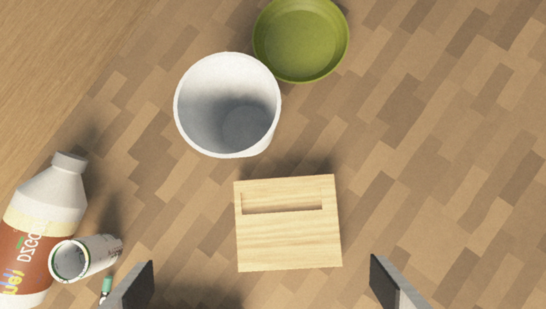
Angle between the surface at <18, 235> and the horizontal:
13°
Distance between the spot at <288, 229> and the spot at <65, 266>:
0.215 m
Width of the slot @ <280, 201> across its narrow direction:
0.022 m
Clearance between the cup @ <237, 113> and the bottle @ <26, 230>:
0.131 m
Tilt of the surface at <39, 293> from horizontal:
86°
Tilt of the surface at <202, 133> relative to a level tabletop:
83°
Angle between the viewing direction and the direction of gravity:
8°
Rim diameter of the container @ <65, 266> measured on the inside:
0.033 m
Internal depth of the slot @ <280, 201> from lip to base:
0.005 m
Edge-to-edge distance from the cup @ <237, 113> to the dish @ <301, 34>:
0.029 m
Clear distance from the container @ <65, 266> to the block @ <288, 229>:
0.129 m
